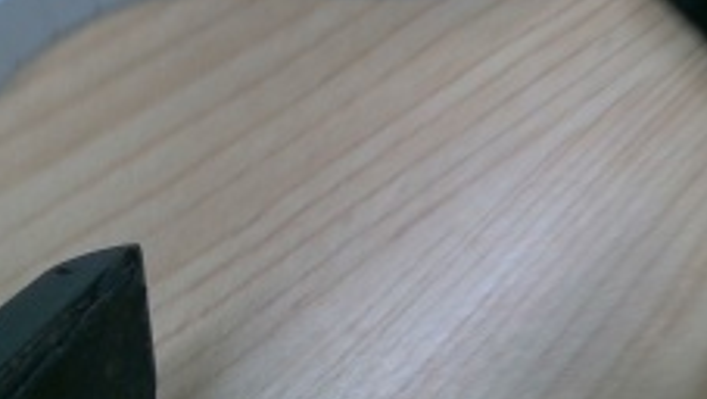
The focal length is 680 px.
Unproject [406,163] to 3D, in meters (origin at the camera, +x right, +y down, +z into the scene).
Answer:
(0.010, -0.007, 0.127)

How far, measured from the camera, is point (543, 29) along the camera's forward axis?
14.6 cm

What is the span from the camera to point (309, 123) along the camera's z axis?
132 millimetres

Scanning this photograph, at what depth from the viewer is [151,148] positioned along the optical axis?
5.09 inches

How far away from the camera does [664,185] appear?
0.409ft

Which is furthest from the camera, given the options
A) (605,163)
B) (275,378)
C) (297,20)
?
(297,20)

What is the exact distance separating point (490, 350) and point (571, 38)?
7.4 cm

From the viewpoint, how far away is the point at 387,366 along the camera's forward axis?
0.348 ft

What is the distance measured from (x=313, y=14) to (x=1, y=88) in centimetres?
6.5

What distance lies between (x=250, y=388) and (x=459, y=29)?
8.7 centimetres

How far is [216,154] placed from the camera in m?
0.128

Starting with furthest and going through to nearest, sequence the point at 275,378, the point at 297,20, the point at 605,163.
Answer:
the point at 297,20, the point at 605,163, the point at 275,378

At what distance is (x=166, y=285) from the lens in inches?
4.49

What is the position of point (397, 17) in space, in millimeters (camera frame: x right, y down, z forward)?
(10, -39, 148)

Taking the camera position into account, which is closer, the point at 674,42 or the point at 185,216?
the point at 185,216

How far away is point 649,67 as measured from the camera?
0.461ft

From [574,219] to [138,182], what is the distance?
0.080m

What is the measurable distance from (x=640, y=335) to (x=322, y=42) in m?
0.085

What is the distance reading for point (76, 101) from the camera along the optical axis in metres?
0.135

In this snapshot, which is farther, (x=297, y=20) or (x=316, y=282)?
(x=297, y=20)

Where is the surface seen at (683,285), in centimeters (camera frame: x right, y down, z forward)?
(5.7, 1.5, 11.4)

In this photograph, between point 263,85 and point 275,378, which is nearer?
point 275,378
